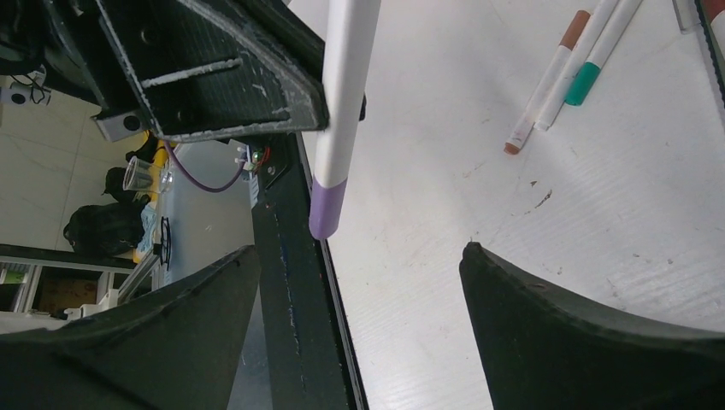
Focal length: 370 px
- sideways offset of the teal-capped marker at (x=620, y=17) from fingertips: right 19.2 centimetres
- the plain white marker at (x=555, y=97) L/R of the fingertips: right
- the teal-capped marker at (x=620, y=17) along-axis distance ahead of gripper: 20.1 centimetres
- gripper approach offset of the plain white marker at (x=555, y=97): 16.8 centimetres
